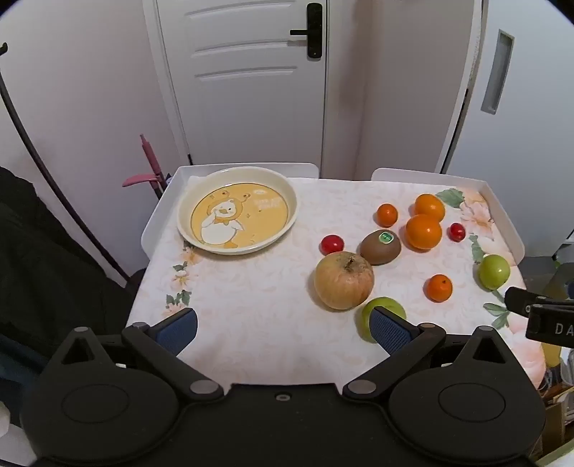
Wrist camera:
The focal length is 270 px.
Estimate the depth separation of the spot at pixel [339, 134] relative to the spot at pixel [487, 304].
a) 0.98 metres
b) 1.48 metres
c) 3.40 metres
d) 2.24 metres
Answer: a
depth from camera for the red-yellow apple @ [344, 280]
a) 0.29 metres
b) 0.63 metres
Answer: a
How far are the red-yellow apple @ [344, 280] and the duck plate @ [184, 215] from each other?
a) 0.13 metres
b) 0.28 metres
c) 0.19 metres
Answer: b
